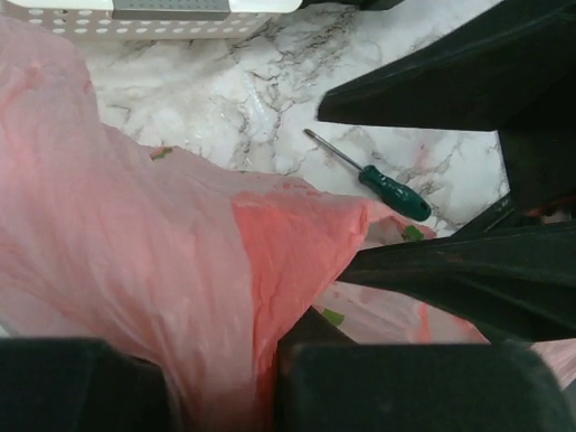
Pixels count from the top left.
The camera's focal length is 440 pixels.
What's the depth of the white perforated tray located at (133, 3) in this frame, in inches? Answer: approximately 10.5 inches
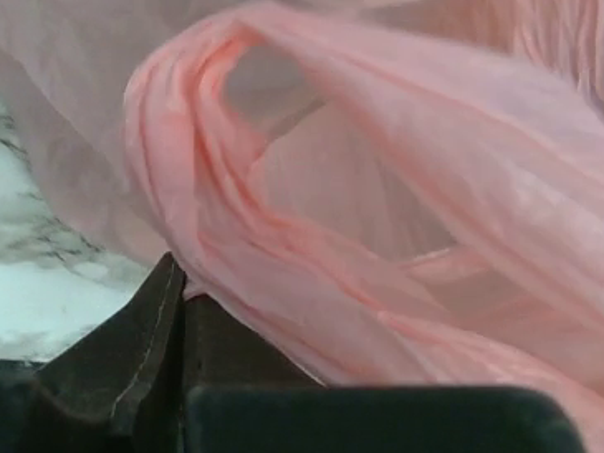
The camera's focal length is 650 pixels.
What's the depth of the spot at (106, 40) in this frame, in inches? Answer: approximately 7.0 inches
